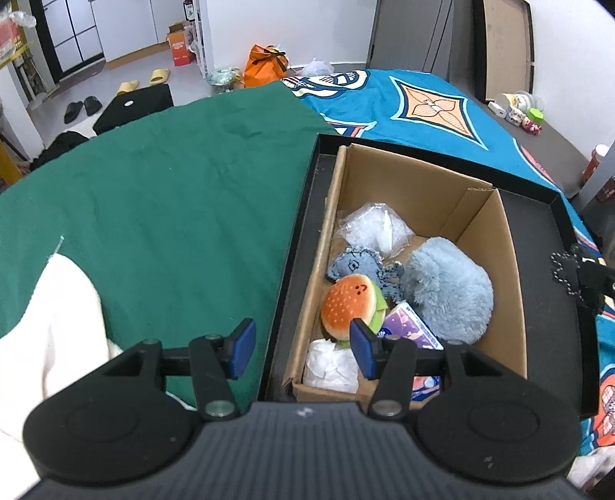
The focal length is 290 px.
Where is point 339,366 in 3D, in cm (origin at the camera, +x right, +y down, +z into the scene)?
(2.5, 7.6, 18.7)

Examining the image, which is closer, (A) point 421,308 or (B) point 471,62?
(A) point 421,308

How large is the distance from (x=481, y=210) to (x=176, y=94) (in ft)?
5.064

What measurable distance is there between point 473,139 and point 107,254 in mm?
583

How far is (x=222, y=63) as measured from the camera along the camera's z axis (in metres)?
1.088

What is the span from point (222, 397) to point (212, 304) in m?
0.202

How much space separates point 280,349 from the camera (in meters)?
0.228

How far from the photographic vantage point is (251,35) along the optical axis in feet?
3.351

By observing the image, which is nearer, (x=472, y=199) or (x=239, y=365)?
(x=239, y=365)

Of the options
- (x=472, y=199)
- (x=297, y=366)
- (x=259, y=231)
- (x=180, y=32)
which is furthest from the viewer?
(x=180, y=32)

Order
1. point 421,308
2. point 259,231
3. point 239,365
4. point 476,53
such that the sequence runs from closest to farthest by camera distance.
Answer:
point 239,365 → point 421,308 → point 259,231 → point 476,53

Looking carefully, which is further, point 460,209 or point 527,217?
point 527,217

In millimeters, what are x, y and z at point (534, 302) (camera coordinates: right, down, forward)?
(277, 55, 254)

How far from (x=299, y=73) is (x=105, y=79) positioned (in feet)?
5.271

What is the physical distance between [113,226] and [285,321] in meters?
0.245

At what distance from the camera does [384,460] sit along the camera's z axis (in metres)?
0.042

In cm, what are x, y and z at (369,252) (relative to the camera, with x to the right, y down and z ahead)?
(5.7, -0.3, 24.2)

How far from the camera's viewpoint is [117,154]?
362 mm

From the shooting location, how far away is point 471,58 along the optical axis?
0.522 meters

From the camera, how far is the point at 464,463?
0.037 m

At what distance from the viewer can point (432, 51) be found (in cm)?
93.9

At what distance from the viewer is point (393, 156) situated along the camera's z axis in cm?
22.0

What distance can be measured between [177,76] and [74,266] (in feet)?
5.306
